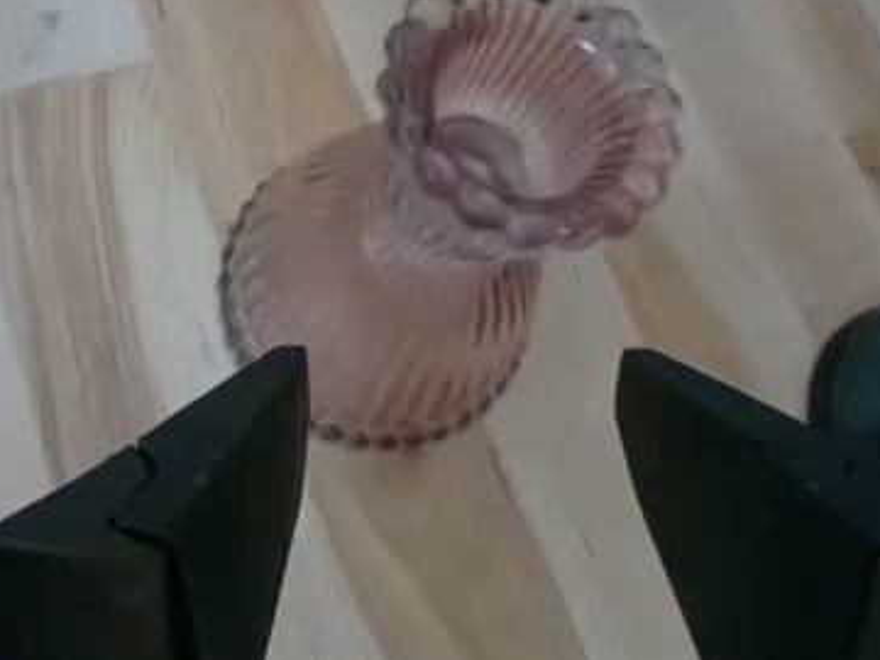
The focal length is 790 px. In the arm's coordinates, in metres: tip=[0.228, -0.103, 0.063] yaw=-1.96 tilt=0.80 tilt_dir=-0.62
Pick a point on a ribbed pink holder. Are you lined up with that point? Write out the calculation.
Ribbed pink holder: at (451, 196)
Where the gripper would land if lowered vertically: (379, 450)
Error right in the image ≈ -0.008 m, after correcting for the viewing angle (in raw pixels, the point is right of the landing spot)
Error up in the image ≈ 0.019 m
Image right, in the arm's axes = (cos(yaw), sin(yaw)) = (cos(-1.96), sin(-1.96)) = (-0.379, -0.925)
Image up, in the arm's axes = (-sin(yaw), cos(yaw)) = (0.925, -0.379)
Move = error right · image right + error up · image up = -0.008 · (-0.379, -0.925) + 0.019 · (0.925, -0.379) = (0.021, 0.000) m
New position = tip + move = (0.228, -0.103) + (0.021, 0.000) = (0.249, -0.103) m
Length of the move = √(0.021² + 0.000²) = 0.021 m
Lined up (within 0.02 m)? 0.021 ≥ 0.02, so no
